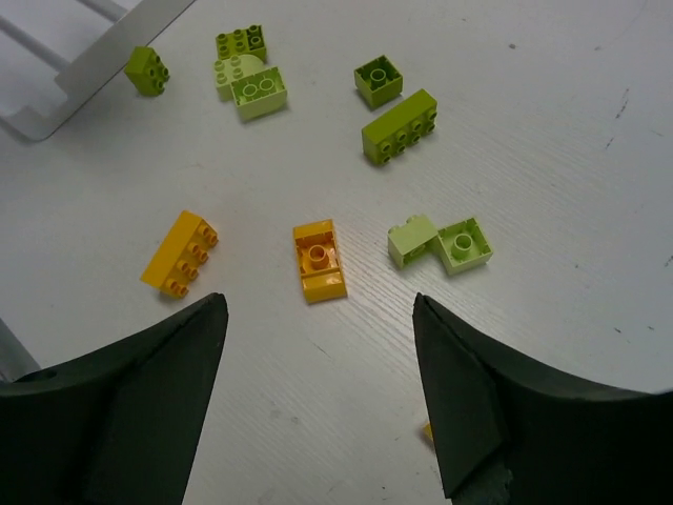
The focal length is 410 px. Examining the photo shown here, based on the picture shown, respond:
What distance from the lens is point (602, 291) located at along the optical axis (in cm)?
29.7

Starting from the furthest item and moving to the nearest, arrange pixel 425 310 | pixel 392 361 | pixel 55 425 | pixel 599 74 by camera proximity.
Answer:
pixel 599 74
pixel 392 361
pixel 425 310
pixel 55 425

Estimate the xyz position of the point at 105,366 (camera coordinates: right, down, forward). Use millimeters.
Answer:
(-46, 22, 81)

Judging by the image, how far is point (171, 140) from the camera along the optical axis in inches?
15.34

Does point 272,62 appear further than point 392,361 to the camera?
Yes

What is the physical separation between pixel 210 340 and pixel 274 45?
1.225ft

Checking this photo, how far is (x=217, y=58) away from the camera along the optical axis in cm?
41.9

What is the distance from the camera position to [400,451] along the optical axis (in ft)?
0.907

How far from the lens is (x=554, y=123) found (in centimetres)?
34.8

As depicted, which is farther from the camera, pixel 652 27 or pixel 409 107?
pixel 652 27

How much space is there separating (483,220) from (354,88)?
0.567 ft

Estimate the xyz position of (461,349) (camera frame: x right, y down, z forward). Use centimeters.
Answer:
(2.9, 2.1, 9.4)

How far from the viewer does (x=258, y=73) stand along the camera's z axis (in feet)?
1.228

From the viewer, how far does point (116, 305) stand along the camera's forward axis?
13.34 inches

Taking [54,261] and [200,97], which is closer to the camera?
[54,261]

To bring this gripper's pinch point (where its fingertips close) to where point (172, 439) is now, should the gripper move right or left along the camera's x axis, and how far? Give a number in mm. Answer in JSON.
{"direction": "left", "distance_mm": 35}

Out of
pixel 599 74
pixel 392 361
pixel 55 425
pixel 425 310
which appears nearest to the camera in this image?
pixel 55 425

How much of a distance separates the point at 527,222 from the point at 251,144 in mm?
246

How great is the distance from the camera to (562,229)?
0.316 m

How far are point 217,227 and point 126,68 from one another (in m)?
0.185

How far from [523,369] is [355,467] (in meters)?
0.229

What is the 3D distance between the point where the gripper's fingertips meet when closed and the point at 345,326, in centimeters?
16.5

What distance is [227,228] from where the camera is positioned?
0.350m

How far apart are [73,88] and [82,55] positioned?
0.034 metres

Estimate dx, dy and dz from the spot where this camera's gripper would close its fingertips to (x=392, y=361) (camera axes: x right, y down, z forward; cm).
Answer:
(4.7, 5.8, 14.8)

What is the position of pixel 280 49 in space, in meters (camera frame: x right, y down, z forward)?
(-0.057, -0.210, 0.412)

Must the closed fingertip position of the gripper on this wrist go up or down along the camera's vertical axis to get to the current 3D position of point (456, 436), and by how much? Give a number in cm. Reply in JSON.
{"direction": "down", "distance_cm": 2.6}
